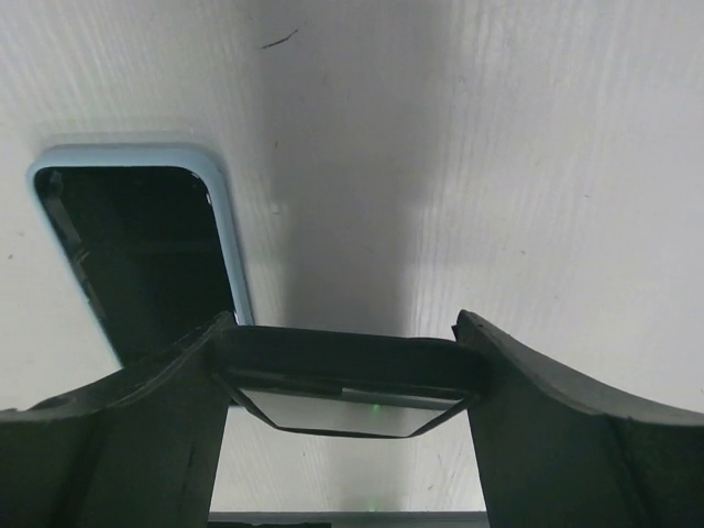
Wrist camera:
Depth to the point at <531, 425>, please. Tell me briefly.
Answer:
The range from the camera to the point at <531, 425> is 3.3 in.
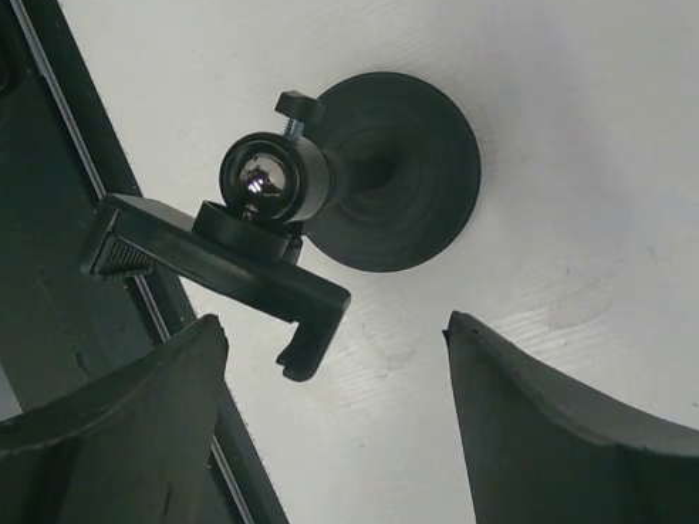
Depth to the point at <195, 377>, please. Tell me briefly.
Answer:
The range from the camera to the point at <195, 377> is 4.7 in.
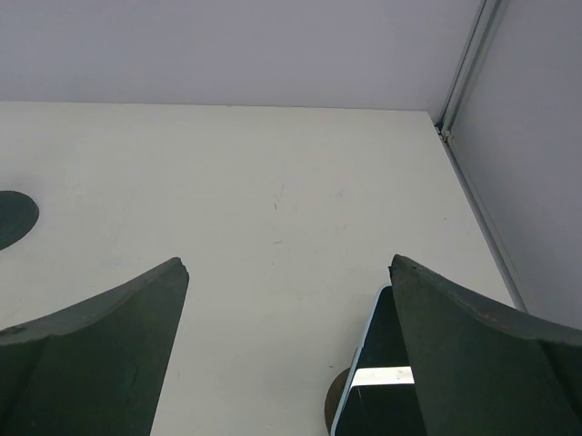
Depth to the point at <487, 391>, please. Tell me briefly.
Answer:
The range from the camera to the point at <487, 391> is 3.0 in.
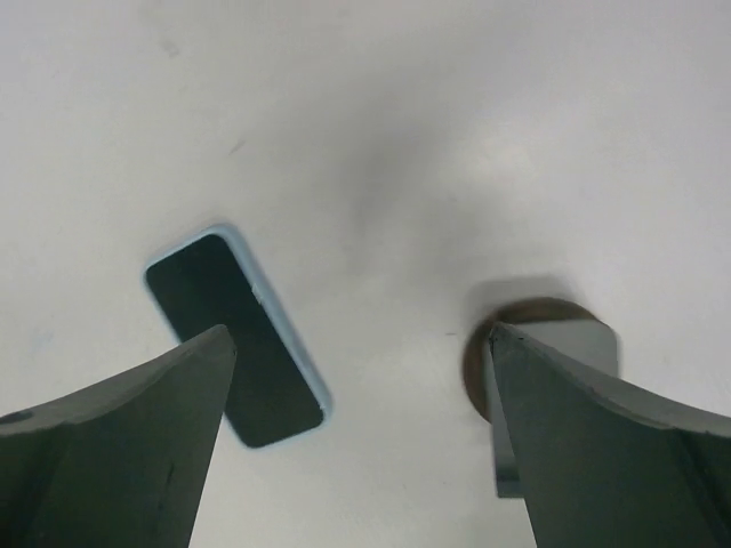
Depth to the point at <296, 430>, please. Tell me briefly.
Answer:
The range from the camera to the point at <296, 430> is 12.0 in.
